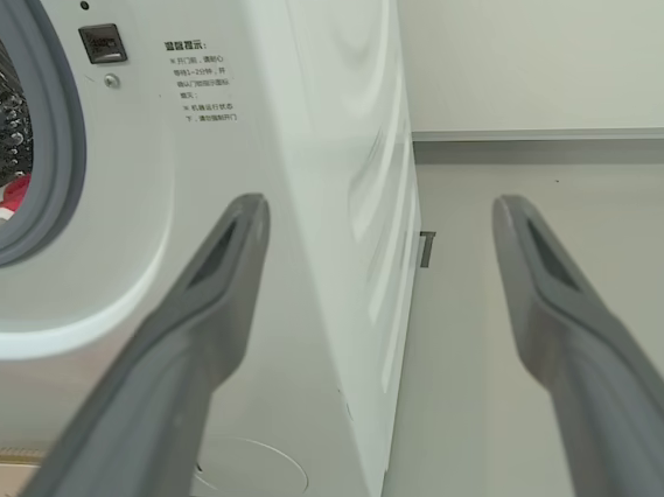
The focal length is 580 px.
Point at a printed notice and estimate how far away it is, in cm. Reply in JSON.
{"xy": [200, 68], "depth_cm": 28.9}
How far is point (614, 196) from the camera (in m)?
0.90
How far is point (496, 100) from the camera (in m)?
0.92
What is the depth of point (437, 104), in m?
0.94
